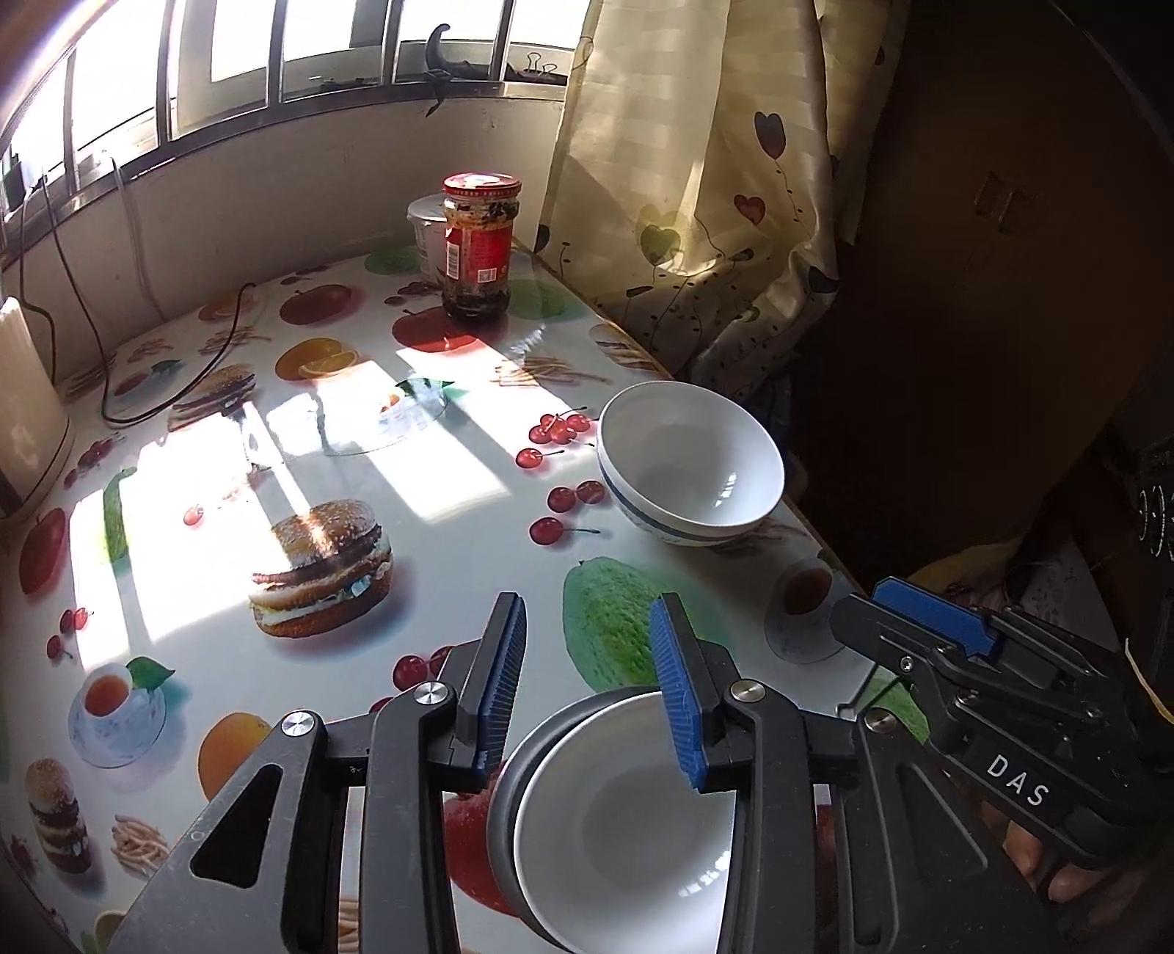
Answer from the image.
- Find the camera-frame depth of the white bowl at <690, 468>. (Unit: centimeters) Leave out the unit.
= 28.9
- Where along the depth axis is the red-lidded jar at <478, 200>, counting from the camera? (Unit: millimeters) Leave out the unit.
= 300
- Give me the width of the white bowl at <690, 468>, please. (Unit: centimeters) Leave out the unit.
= 11.0
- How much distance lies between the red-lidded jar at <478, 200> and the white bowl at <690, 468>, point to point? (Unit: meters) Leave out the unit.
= 0.267
